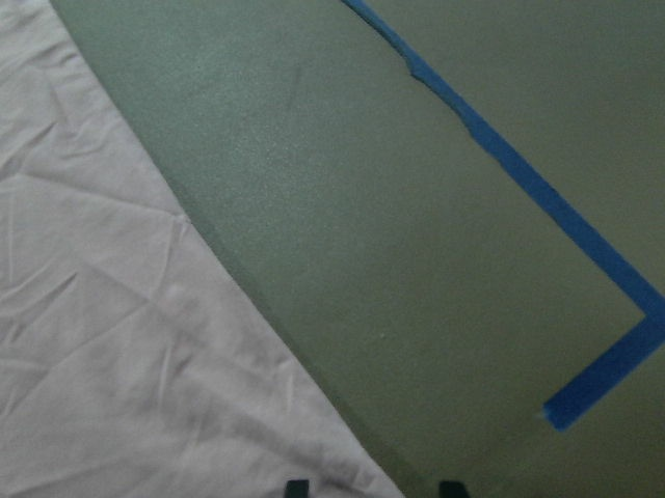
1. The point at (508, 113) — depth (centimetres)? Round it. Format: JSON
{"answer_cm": 21}
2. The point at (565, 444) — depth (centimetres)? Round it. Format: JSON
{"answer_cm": 16}
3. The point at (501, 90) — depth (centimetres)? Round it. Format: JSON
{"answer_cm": 21}
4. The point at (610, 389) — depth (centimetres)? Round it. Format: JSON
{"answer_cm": 16}
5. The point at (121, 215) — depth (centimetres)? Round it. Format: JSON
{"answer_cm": 19}
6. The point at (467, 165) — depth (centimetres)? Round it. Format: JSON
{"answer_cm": 20}
